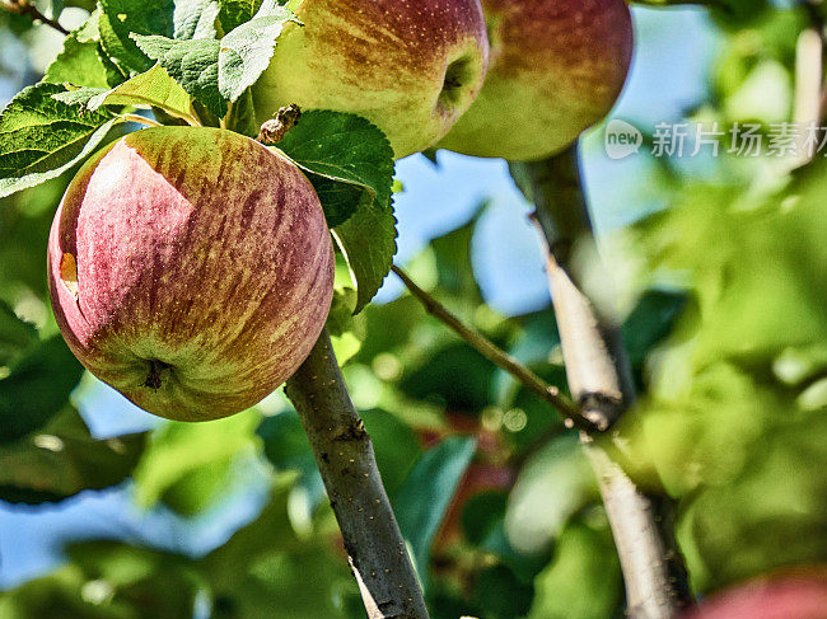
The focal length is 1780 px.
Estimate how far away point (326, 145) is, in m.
0.469
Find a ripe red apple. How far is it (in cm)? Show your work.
Position in the image: (191, 271)
Edge pixels: (143, 131), (237, 411)
Size in the image = √((237 - 143)² + (411 - 131)²) = 295 px
Physical size ≈ 7.4 cm
Depth = focal length × physical size / size in the image = 1780 × 7.4 / 295 = 44.7 cm
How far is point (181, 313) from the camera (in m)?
0.439
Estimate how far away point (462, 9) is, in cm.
51.3
